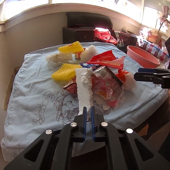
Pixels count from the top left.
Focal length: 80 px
<question>How far off is the white foam strip at (84, 89) from whoever took this picture, in cm? Roughly is fine. Just the number.</question>
<answer>14</answer>
<question>I need to know: is the spot at (104, 58) over 35 cm from the camera? Yes or no?</question>
<answer>no</answer>
<question>In this picture, how far from the camera is the spot at (73, 137), in cm? Roughly is fine. Just the number.</question>
<answer>6</answer>
<question>Tell me: the spot at (33, 127) or the spot at (152, 65), which is nearer the camera?</question>
<answer>spot at (33, 127)</answer>
